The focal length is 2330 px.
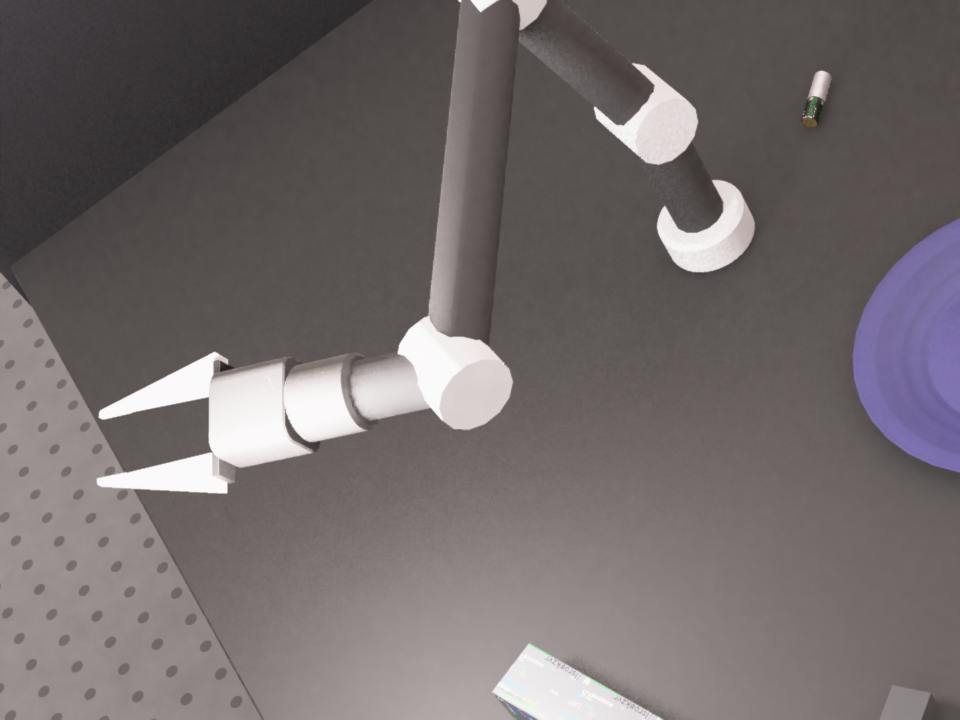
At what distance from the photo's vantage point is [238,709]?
9.711 feet

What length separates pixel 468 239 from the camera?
157.0 centimetres

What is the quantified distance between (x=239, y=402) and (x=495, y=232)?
8.44 inches

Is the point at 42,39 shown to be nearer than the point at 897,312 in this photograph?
No

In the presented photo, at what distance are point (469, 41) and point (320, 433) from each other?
28.9 centimetres

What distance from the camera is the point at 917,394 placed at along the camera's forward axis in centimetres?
170.7

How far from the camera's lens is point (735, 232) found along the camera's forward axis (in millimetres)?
1850

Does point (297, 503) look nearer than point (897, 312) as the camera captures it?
No

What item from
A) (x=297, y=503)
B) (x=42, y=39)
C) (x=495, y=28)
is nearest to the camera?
(x=495, y=28)

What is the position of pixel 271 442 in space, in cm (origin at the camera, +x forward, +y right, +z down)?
(160.1, -14.3, 5.7)

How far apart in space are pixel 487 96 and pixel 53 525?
185.4 centimetres

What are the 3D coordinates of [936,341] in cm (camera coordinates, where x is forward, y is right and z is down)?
(173.4, 33.9, -1.4)

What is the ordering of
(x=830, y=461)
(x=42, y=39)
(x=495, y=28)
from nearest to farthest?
(x=495, y=28), (x=830, y=461), (x=42, y=39)

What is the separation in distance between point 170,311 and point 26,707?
3.821 feet

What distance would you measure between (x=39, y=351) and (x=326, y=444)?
66.57 inches

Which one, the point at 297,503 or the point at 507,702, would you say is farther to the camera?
the point at 297,503

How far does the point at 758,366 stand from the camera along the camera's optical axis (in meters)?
1.796

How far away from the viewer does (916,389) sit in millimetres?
1711

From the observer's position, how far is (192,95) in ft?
7.328

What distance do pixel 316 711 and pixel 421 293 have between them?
40.0cm

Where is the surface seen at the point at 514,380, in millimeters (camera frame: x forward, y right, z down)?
(1892, 28, 17)

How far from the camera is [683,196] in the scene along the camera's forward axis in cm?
182.4

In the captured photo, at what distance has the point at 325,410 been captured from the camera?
1.583 meters
